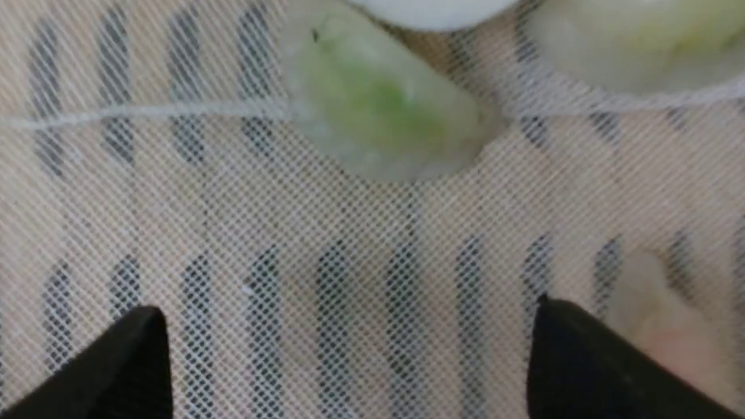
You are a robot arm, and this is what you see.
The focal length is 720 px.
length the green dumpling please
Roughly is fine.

About 4 cm.

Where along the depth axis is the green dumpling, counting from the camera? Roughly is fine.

About 12 cm.

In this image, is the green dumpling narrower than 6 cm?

Yes.

